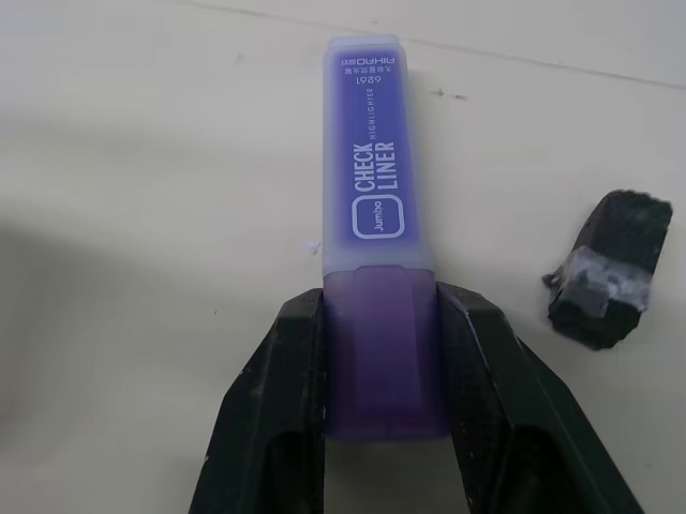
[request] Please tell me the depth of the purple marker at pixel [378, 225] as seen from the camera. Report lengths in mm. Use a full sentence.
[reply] In this image, the depth of the purple marker at pixel [378, 225] is roughly 100 mm.
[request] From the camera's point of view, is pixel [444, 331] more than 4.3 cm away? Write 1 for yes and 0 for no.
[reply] 1
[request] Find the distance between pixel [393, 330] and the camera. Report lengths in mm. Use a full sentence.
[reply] The estimated depth of pixel [393, 330] from the camera is 83 mm.
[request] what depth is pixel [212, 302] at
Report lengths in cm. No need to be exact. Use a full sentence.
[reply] From the lens, pixel [212, 302] is about 11 cm away.
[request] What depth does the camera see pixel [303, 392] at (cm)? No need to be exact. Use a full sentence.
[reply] Along the camera's viewing axis, pixel [303, 392] is 6 cm out.
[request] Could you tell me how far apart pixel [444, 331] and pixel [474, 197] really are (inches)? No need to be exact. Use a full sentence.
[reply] The Euclidean distance from pixel [444, 331] to pixel [474, 197] measures 2 in.
